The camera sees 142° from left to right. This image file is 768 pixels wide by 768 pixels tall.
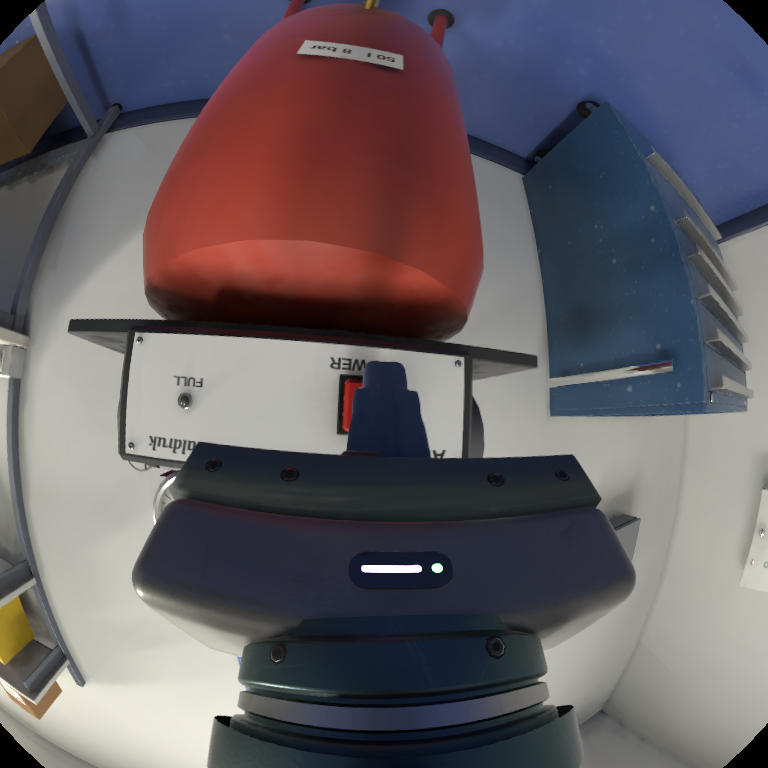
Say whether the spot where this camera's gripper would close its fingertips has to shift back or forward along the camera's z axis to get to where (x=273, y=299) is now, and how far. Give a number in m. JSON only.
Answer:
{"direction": "forward", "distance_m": 0.039}

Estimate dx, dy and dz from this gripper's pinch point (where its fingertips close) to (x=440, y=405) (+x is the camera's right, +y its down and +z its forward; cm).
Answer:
(3.7, 1.7, 3.3)

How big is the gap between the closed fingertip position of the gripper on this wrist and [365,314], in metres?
0.084

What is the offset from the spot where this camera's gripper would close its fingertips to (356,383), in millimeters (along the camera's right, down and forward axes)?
(-15, 3, 10)

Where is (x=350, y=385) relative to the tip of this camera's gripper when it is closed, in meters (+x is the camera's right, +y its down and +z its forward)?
(-0.019, 0.004, 0.009)

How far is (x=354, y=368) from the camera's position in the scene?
18.5cm

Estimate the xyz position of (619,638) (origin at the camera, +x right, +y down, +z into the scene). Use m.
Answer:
(1.234, 1.334, 0.873)

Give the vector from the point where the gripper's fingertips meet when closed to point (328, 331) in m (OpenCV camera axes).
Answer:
(-0.039, -0.034, 0.051)

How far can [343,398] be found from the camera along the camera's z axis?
0.589 ft

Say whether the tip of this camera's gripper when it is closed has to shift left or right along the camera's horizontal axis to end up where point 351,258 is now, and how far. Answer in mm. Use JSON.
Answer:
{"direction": "left", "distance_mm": 20}

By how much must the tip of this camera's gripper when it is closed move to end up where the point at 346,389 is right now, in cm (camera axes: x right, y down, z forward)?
(-2.1, 0.6, 1.0)

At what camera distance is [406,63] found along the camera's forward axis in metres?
0.196

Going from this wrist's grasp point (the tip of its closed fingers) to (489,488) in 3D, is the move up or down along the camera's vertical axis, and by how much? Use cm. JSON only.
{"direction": "down", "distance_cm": 2.8}

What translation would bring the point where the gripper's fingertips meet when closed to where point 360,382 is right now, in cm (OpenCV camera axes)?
(-1.3, 0.2, 1.1)

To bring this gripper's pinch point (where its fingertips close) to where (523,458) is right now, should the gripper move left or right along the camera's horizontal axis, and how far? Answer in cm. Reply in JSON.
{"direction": "right", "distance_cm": 3.9}

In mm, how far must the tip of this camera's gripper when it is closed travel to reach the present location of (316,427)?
50

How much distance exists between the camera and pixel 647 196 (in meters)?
0.422

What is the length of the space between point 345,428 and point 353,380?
2.8 cm
